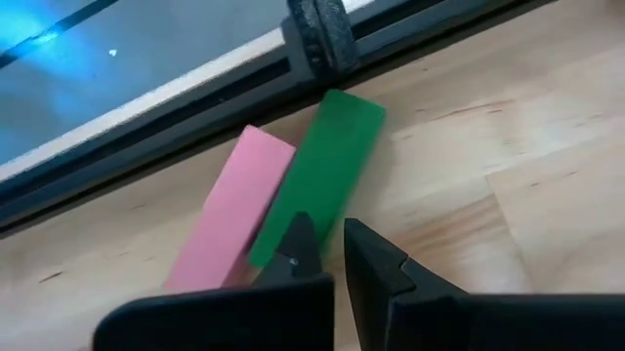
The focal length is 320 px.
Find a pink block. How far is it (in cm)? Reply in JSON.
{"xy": [229, 214], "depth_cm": 12.2}
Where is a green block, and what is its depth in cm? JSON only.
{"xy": [327, 161], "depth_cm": 11.9}
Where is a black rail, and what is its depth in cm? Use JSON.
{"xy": [195, 107], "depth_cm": 14.2}
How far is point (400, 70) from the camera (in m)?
0.132
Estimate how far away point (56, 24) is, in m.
1.220
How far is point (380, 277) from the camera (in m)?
0.070
